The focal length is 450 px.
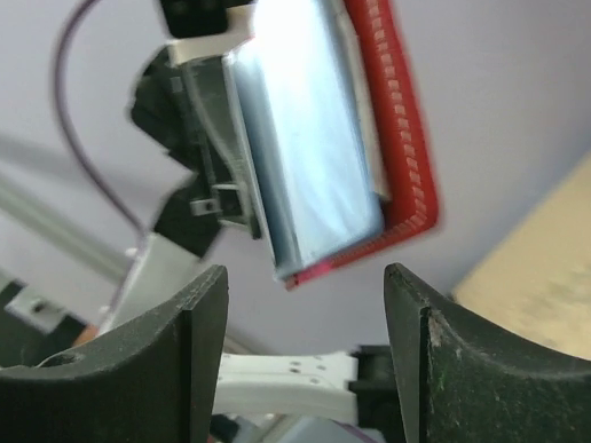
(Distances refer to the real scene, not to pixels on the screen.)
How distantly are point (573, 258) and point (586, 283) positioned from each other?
0.159 feet

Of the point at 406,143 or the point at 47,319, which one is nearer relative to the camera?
the point at 406,143

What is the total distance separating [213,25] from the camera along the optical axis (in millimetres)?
283

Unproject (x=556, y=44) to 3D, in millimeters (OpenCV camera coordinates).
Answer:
(368, -250, 618)

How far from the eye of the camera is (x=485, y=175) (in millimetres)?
693

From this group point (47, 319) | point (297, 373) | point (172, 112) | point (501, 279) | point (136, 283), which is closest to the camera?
point (172, 112)

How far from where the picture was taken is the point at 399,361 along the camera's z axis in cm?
12.3

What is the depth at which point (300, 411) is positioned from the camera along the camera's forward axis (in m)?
0.49

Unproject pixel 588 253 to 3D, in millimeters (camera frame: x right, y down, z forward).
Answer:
(344, 38, 512)

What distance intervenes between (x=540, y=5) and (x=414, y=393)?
67.8 centimetres

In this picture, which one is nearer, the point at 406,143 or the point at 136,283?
the point at 406,143

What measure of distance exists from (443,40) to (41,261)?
0.94m

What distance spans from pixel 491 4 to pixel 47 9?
2.057 ft

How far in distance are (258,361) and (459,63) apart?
49.4 cm

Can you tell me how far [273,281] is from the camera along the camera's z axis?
796 mm

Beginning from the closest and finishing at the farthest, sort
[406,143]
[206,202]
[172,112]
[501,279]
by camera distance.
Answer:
[406,143] → [206,202] → [172,112] → [501,279]

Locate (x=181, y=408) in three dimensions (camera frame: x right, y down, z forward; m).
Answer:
(-0.024, 0.039, 0.095)

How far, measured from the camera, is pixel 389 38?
0.08 meters

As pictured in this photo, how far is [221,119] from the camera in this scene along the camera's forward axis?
0.831 ft

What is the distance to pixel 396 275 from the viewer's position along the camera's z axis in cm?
12.9

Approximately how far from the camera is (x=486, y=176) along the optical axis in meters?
0.69

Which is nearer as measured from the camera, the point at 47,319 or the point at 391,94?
the point at 391,94

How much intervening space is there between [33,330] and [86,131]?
2.212ft
